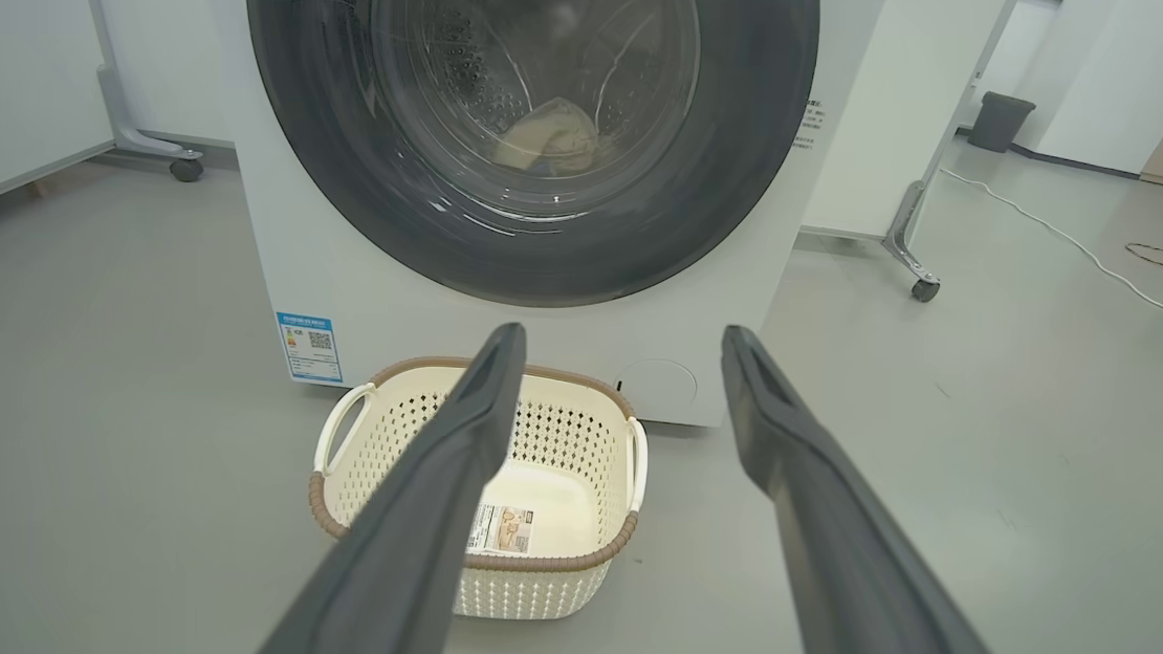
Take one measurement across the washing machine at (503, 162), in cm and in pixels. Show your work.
True size ≈ 60.5 cm
Opposite edges: (239, 162), (821, 162)
Apparent size = 821 - 239 = 582 px
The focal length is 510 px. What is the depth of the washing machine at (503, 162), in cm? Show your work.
Depth = focal length × true size / apparent size = 510 × 60.5 / 582 = 53.0 cm
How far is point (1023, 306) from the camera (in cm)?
135.1
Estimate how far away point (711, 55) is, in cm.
45.7
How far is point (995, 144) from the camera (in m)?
3.358
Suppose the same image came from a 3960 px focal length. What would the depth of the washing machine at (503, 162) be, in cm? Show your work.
Depth = focal length × true size / apparent size = 3960 × 60.5 / 582 = 411.6 cm
